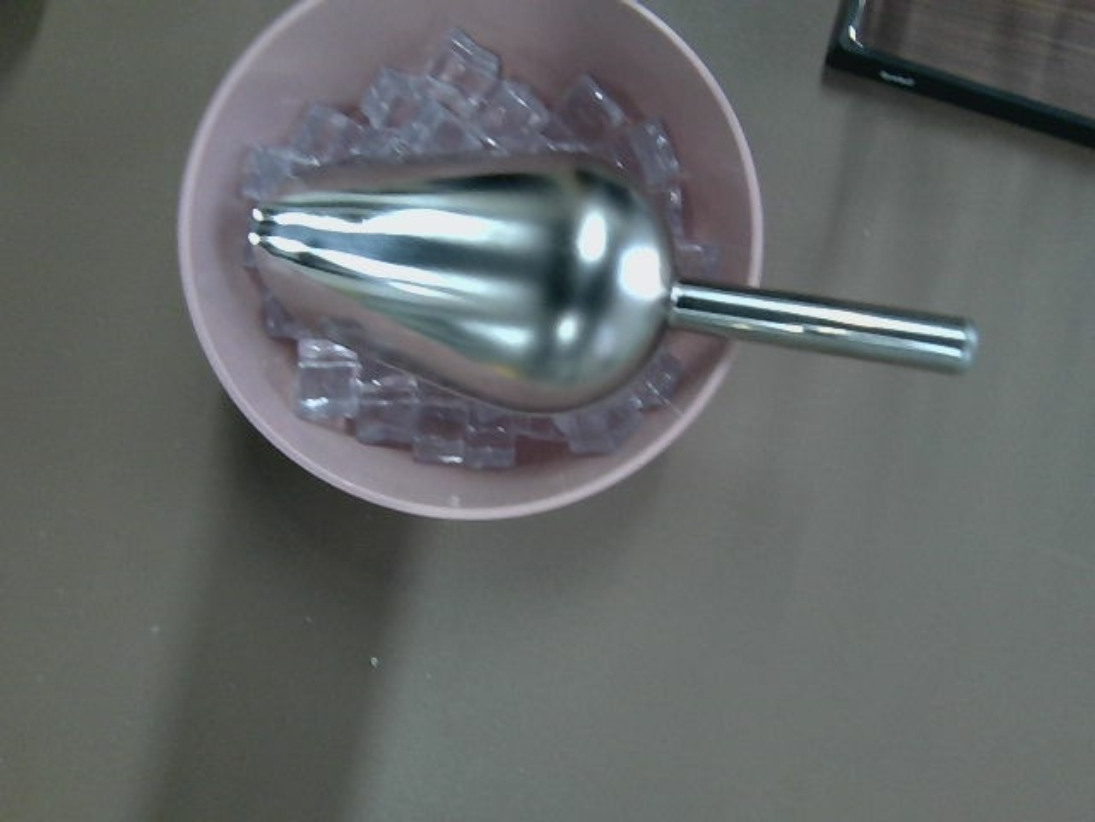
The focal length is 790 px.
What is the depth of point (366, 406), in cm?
31.2
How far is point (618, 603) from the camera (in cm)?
36.8
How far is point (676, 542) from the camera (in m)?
0.37
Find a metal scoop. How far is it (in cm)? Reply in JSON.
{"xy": [515, 281], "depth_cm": 26.0}
